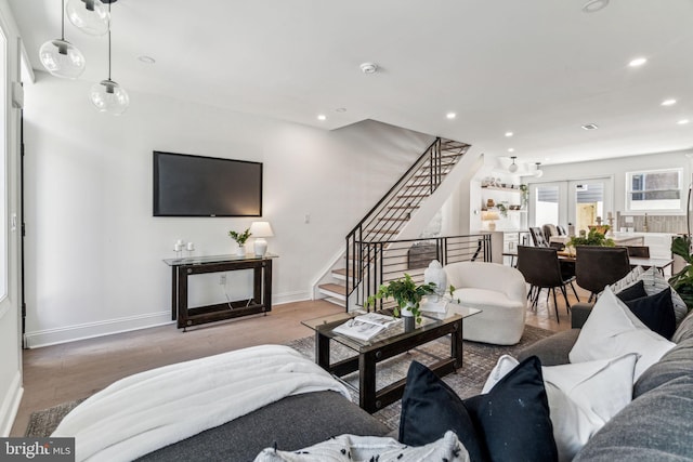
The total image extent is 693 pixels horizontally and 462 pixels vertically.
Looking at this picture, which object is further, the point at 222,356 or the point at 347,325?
the point at 347,325

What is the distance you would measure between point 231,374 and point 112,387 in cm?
49

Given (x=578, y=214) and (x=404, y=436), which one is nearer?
(x=404, y=436)

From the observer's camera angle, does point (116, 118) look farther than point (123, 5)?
Yes

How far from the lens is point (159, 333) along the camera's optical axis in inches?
145

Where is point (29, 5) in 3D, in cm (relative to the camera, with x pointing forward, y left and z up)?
(227, 213, 152)

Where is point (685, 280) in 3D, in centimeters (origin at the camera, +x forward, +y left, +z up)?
(206, -208, -31)

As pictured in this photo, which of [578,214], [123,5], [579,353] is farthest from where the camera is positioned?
[578,214]

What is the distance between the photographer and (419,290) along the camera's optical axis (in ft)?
8.16

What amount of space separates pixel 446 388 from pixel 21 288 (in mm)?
3716

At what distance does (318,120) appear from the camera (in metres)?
4.82

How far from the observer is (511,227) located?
8852mm

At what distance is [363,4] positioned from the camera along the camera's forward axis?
2.19 meters

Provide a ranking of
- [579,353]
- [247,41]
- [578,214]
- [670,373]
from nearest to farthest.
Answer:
[670,373], [579,353], [247,41], [578,214]

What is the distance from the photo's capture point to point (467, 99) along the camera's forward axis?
3.91 m

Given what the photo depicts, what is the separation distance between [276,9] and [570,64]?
258 cm

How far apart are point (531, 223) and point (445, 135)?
5177mm

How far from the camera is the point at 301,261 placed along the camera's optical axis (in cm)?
519

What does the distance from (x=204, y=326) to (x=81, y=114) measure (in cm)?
259

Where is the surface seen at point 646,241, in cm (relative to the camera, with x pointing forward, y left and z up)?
(730, -653, -24)

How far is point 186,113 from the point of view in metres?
4.06

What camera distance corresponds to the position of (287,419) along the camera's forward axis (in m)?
1.25

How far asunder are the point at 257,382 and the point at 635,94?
4.78 metres
